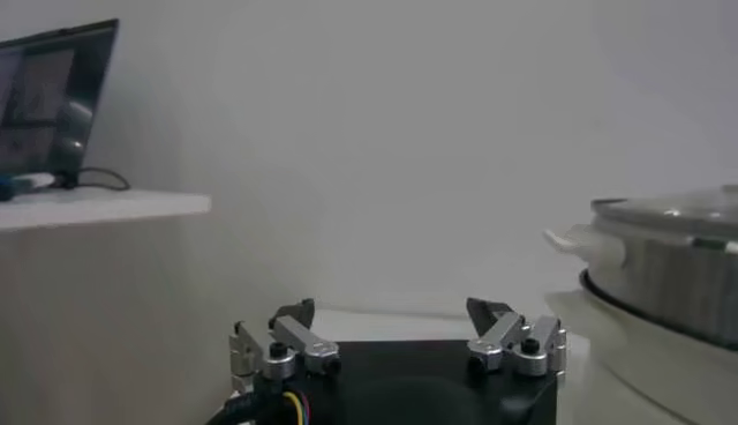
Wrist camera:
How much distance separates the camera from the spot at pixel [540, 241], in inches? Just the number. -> 24.7
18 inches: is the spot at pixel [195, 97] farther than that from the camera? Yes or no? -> Yes
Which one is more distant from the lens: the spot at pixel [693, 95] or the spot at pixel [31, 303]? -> spot at pixel [31, 303]
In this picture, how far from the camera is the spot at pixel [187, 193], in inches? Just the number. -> 28.6
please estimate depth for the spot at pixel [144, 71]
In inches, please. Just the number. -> 27.9
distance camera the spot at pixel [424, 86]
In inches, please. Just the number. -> 24.6
